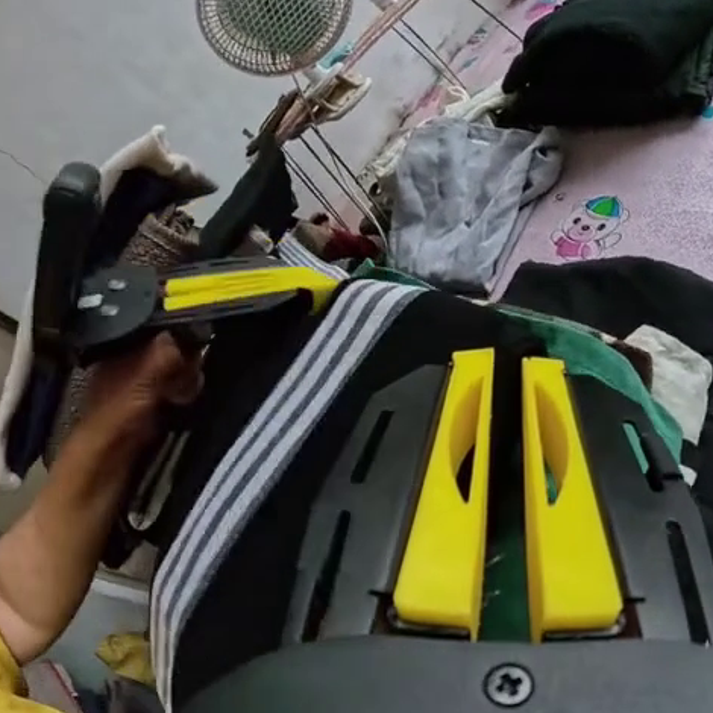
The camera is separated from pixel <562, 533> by 0.06 m.
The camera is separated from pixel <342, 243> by 1.09 m.
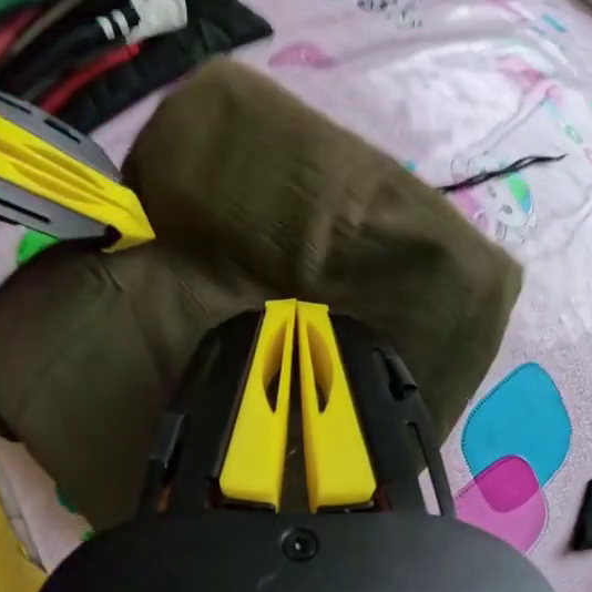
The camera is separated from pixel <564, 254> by 0.32 m.
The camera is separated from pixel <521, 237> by 0.33 m.
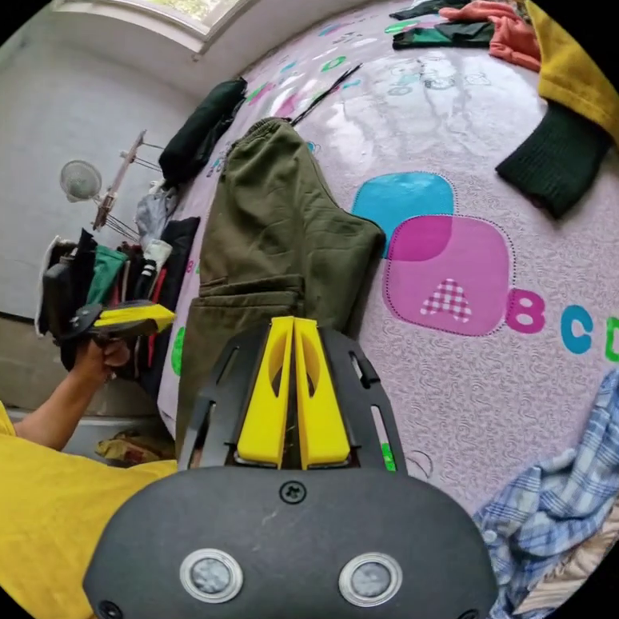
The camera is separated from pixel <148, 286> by 0.64 m.
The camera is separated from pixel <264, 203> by 0.40 m.
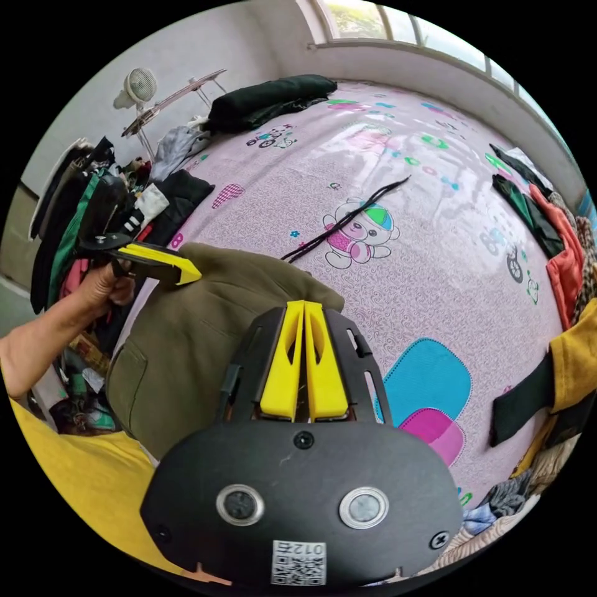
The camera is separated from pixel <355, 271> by 0.27 m.
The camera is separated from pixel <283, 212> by 0.33 m.
